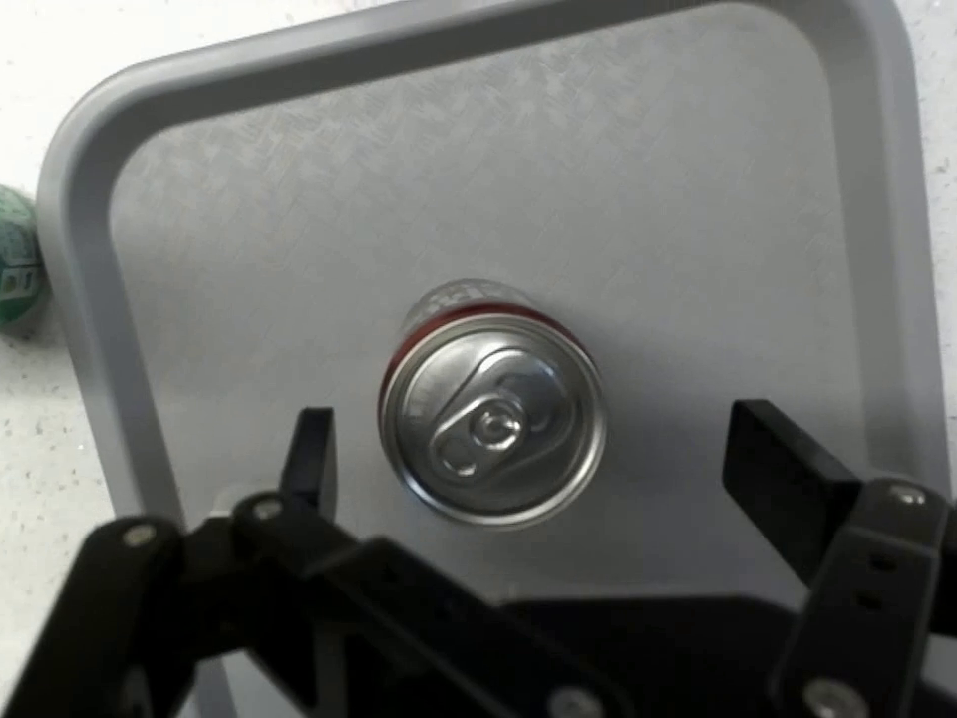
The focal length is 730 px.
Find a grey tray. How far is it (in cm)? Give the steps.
Pixel: (655, 166)
Endpoints: (59, 301), (933, 301)
Apparent span = 933 − 59 = 874 px
True span ≈ 30.9 cm
Distance = focal length × true span / apparent span = 730 × 30.9 / 874 = 25.8 cm
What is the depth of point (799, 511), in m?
0.132
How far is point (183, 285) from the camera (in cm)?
27.7
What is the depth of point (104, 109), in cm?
25.2
